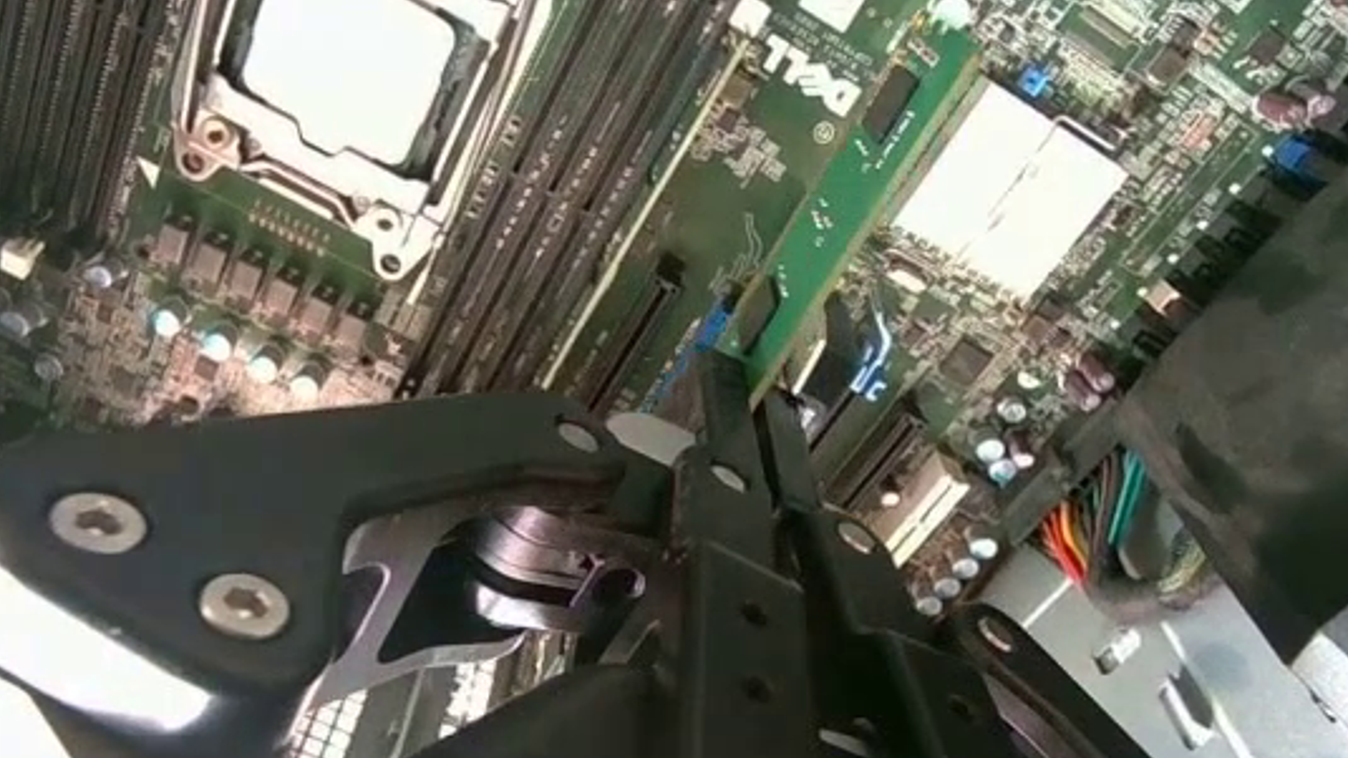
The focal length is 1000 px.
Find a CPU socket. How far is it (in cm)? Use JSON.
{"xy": [366, 26], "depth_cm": 23.6}
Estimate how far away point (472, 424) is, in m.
0.109
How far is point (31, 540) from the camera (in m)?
0.070
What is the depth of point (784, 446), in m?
0.148
